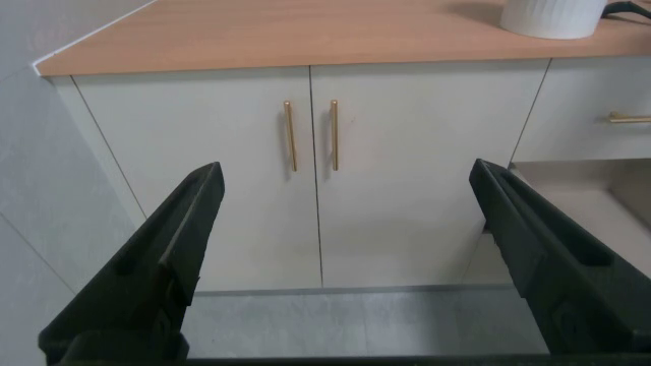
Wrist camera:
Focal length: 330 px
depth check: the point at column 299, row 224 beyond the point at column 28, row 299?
yes

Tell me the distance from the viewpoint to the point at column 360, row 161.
The point at column 360, row 161 appears at a camera distance of 63.1 centimeters.

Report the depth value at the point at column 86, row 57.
Measured from the camera, the point at column 86, row 57 is 51.2 centimeters away.

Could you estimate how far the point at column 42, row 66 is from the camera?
From the lens, the point at column 42, row 66 is about 49.2 centimeters away.

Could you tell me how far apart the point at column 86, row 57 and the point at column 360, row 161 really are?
As the crow flies, the point at column 86, row 57 to the point at column 360, row 161 is 47.2 centimeters.

